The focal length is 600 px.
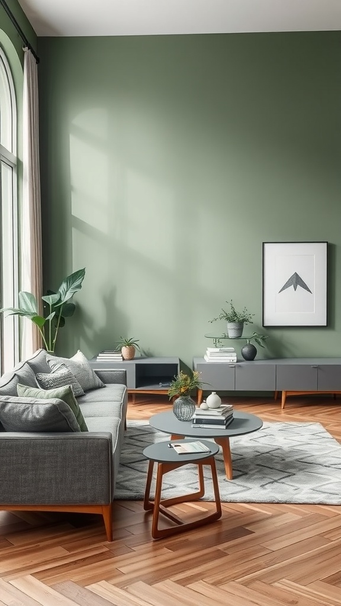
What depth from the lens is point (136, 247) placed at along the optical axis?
6727 millimetres

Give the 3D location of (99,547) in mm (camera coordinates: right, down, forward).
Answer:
(-338, 1169, 2848)

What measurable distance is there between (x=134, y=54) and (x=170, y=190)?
5.15 feet

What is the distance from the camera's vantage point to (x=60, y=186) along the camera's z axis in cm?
673

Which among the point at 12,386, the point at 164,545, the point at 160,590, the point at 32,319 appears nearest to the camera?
the point at 160,590

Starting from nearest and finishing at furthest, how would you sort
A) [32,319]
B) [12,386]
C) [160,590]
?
[160,590]
[12,386]
[32,319]

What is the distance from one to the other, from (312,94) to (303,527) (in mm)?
5038

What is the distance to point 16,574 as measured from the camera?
2.59 m

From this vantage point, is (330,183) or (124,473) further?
(330,183)

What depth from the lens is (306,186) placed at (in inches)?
261

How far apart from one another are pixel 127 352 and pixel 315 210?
2.60 meters

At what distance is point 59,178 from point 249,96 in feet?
7.60

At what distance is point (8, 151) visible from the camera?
5.95m

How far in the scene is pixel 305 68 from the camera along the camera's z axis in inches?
260

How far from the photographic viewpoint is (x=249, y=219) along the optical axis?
667 cm

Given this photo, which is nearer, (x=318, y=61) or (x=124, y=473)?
(x=124, y=473)

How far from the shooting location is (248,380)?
6172 mm

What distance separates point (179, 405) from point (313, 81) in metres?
4.34

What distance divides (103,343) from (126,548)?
4012 millimetres

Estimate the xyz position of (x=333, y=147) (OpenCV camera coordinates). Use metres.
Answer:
(1.81, -1.73, 6.61)

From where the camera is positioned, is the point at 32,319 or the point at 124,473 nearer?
the point at 124,473

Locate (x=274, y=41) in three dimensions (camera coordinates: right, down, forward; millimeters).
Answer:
(1157, -2901, 6602)

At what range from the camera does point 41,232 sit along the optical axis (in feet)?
22.0
